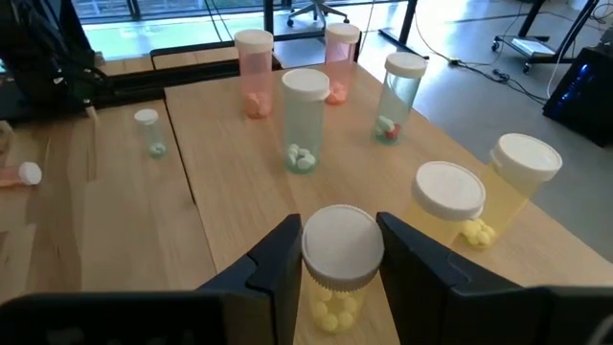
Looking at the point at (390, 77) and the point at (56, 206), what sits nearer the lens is the point at (390, 77).
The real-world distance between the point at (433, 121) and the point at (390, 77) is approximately 2.1 m.
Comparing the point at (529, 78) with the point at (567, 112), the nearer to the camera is the point at (567, 112).
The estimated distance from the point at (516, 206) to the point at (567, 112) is 2.6 m.
